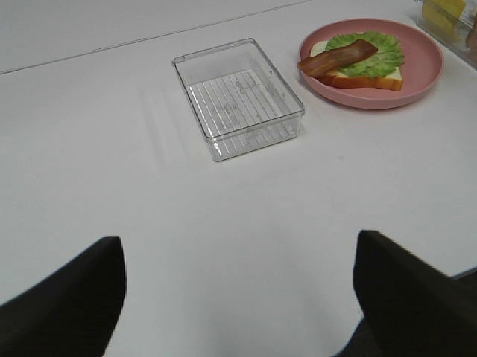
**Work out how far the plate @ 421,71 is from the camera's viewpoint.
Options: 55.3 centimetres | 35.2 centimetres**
55.3 centimetres

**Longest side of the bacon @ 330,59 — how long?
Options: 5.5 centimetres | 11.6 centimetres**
11.6 centimetres

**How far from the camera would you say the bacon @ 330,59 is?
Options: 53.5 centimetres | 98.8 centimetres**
53.5 centimetres

